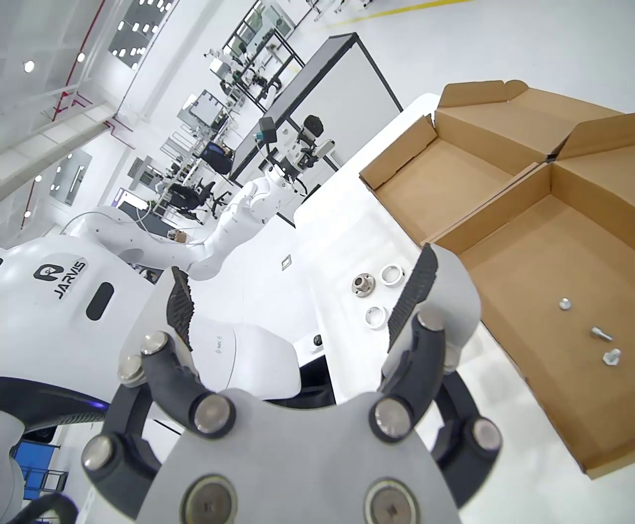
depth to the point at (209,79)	481cm.
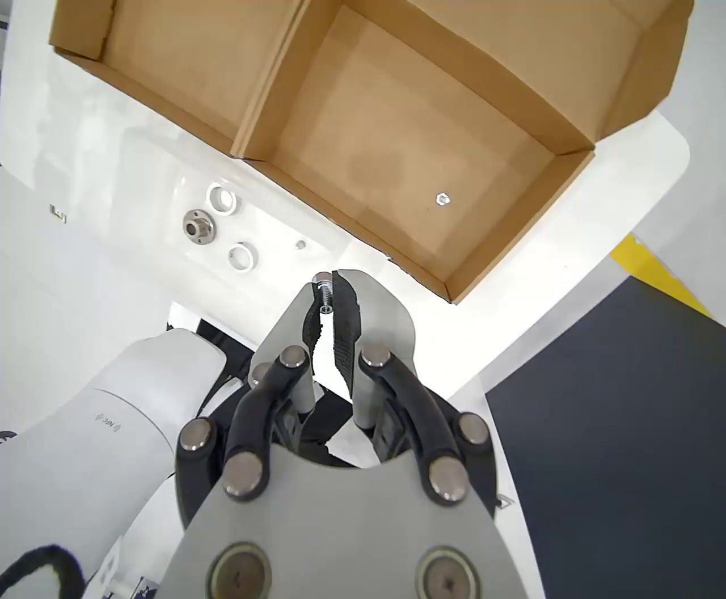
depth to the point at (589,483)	65cm.
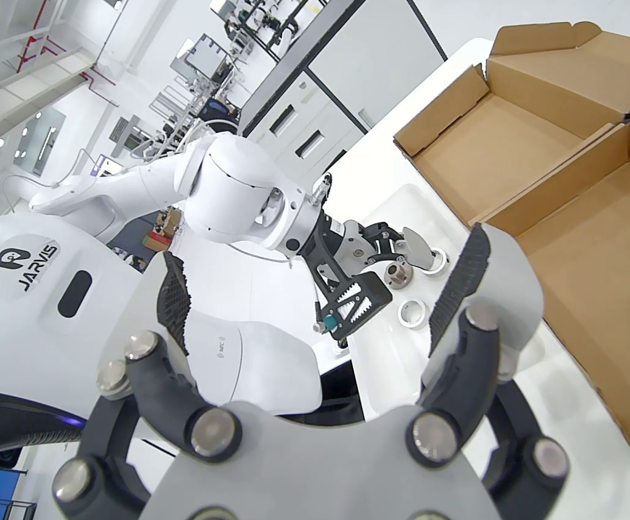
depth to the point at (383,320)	52cm.
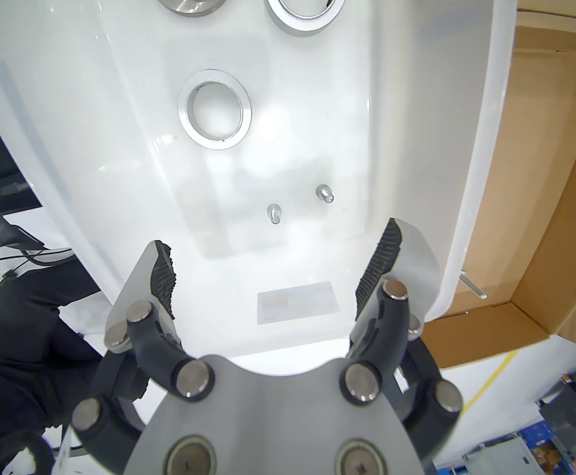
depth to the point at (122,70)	13cm.
